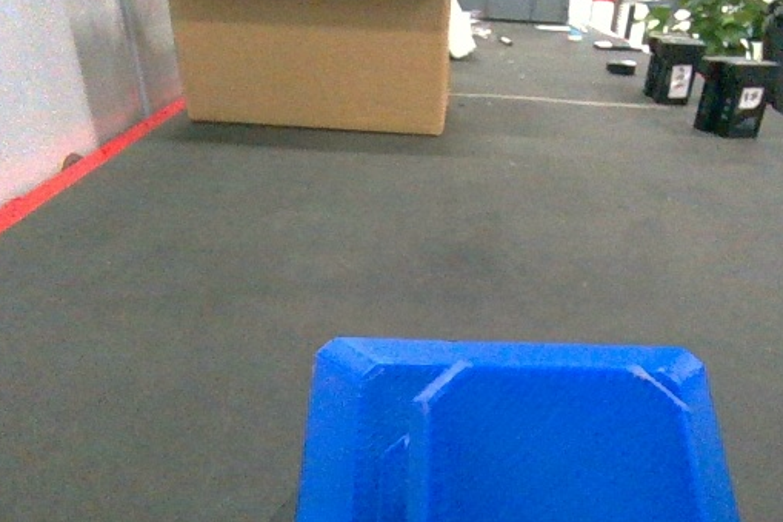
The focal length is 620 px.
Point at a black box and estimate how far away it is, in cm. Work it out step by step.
Pixel: (739, 85)
Edge pixels: (730, 136), (741, 58)
Size in the image = sqrt((741 - 730)^2 + (136 - 58)^2) = 79 px
Actual size: about 14.1 cm
Depth = focal length * actual size / size in the image = 620 * 14.1 / 79 = 110.7 cm
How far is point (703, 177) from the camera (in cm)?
99.8
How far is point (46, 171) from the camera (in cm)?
86.5
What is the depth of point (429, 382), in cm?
6.6
